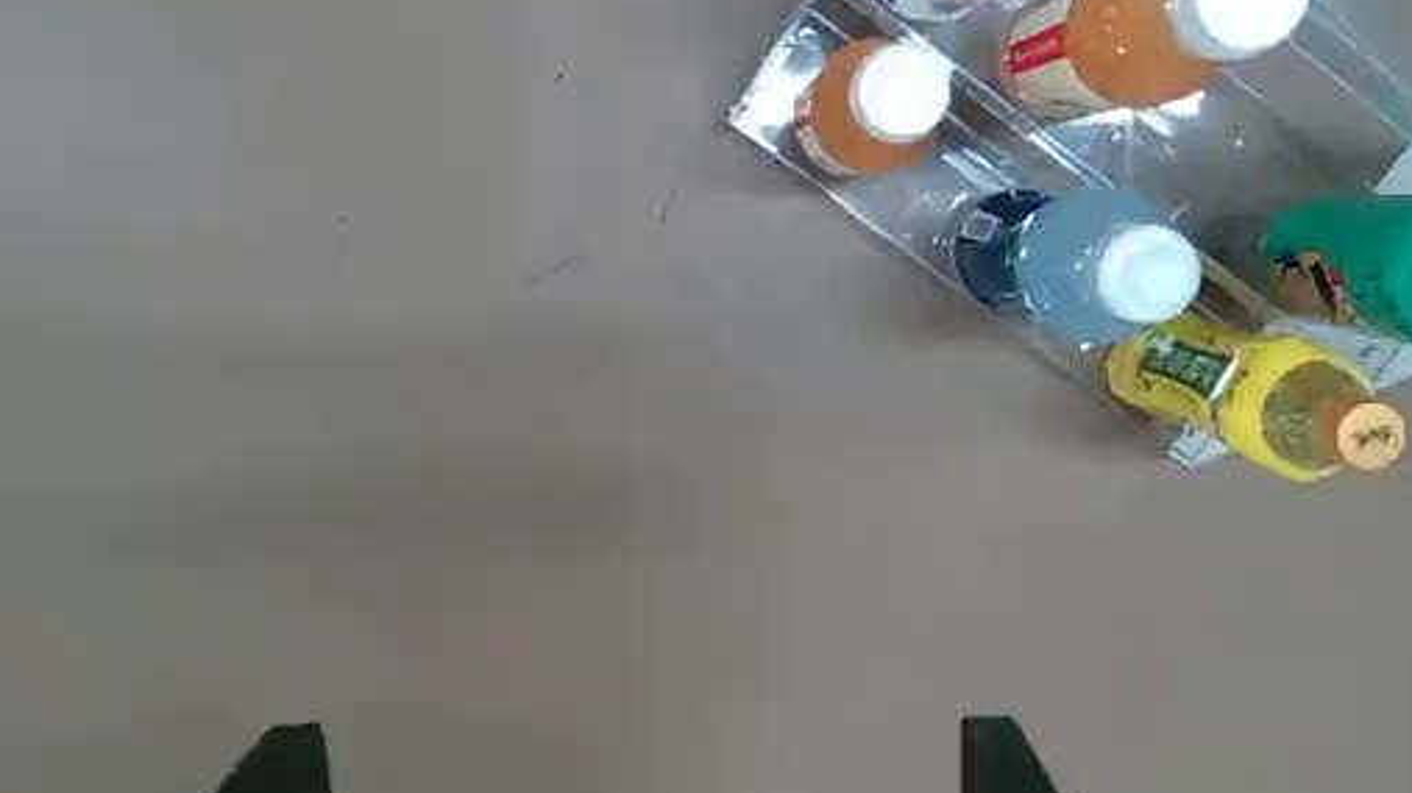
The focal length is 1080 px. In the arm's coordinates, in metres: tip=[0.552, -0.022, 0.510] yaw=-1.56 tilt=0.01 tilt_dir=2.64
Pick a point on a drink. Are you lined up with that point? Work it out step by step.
Drink: pixel (1146, 26)
Where the gripper would land: (707, 336)
Error right in the image ≈ 0.161 m
Error up in the image ≈ 0.138 m
Image right, in the arm's axes = (cos(yaw), sin(yaw)) = (cos(-1.56), sin(-1.56)) = (0.011, -1.000)
Image up, in the arm's axes = (-sin(yaw), cos(yaw)) = (1.000, 0.011)
Move = error right * image right + error up * image up = 0.161 * (0.011, -1.000) + 0.138 * (1.000, 0.011) = (0.140, -0.159) m
Goal = tip + move = (0.552, -0.022) + (0.140, -0.159) = (0.692, -0.181) m
Length of the move = sqrt(0.140^2 + (-0.159)^2) = 0.212 m
Lined up (within 0.02 m)? 0.212 >= 0.02, so no
